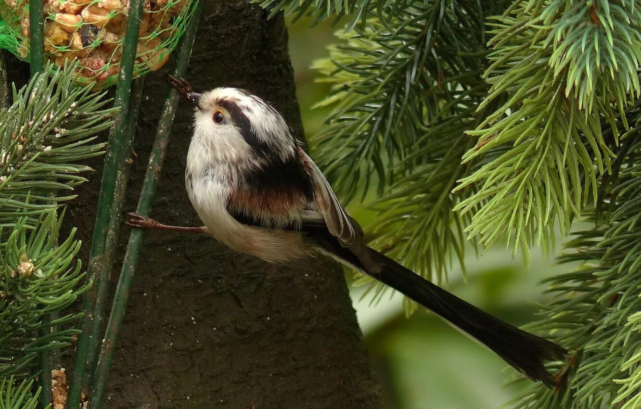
- Give the range difference of the bird located at column 309, row 216 relative to point column 3, row 32. Use a full sentence.
- Measured from the camera, the bird located at column 309, row 216 sits behind point column 3, row 32 by 5.5 cm.
- Give the range difference of point column 230, row 35 relative to point column 503, row 205. Use a full sentence.
- Measured from the camera, point column 230, row 35 sits behind point column 503, row 205 by 7.9 cm.
- What's the depth to point column 460, row 27? Use a full sentence.
- Point column 460, row 27 sits 30.1 cm from the camera.
- Length of the straight line joining the bird located at column 309, row 216 and point column 503, row 205? Use a full sentence.
- A straight line from the bird located at column 309, row 216 to point column 503, row 205 would be 9.2 cm long.
